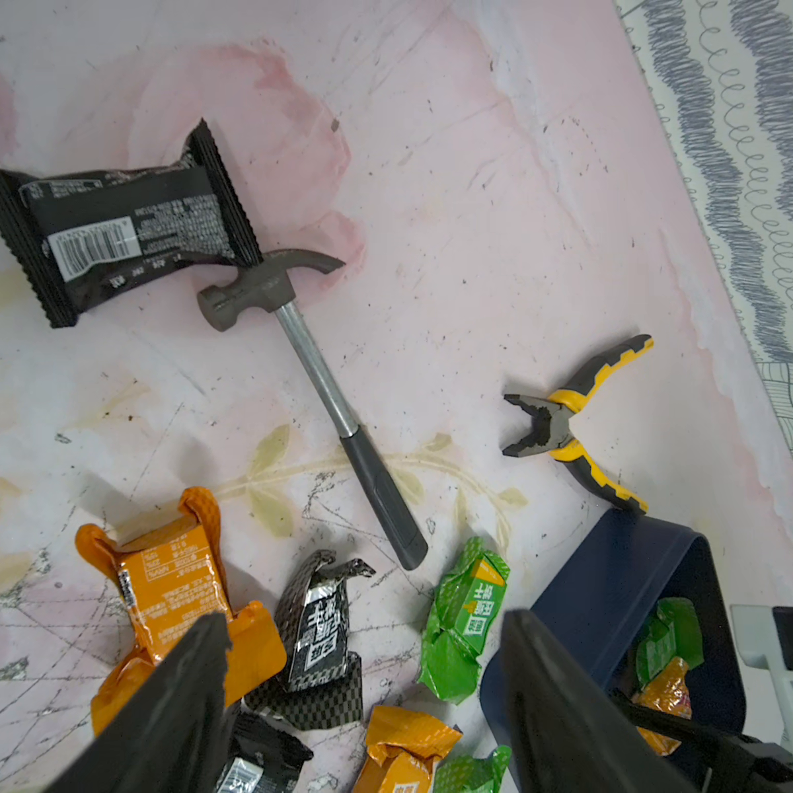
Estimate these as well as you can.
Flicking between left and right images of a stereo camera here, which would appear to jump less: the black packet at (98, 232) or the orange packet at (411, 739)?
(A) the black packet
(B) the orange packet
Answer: (B) the orange packet
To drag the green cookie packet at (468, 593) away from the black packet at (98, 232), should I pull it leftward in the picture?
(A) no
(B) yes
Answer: (A) no
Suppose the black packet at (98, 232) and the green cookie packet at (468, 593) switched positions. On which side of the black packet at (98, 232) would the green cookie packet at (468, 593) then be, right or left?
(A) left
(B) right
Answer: (A) left
